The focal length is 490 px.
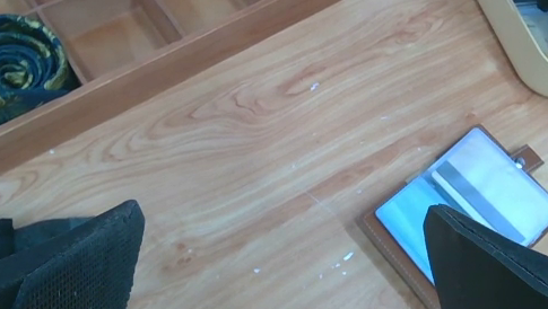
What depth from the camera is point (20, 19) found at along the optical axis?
1.179ft

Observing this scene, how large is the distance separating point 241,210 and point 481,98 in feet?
0.808

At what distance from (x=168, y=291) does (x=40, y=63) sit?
192mm

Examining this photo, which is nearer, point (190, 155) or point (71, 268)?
point (71, 268)

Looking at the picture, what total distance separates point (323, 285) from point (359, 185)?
8.7cm

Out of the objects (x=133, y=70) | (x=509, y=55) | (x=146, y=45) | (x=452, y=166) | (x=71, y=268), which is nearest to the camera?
(x=71, y=268)

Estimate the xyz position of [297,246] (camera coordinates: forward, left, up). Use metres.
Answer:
(0.370, -0.018, -0.070)

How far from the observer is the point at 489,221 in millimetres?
379

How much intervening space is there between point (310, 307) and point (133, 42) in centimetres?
26.6

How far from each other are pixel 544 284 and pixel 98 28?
420mm

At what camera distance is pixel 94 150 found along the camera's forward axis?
0.387 meters

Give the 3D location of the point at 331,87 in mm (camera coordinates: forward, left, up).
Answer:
(434, -52, 60)

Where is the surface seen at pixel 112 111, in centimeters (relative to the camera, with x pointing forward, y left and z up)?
(39.2, 12.9, 3.5)

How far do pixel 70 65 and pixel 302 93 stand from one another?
0.614ft

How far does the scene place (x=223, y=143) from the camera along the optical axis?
400 millimetres

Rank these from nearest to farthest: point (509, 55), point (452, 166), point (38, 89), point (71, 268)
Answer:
point (71, 268) → point (38, 89) → point (452, 166) → point (509, 55)

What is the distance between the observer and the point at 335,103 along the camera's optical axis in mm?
427

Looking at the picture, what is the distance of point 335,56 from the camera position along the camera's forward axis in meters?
0.448

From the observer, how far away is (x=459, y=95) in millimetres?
444

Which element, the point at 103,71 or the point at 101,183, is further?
the point at 103,71

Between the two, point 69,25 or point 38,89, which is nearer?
point 38,89

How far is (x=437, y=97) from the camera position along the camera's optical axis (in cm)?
44.1

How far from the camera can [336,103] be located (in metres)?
0.427
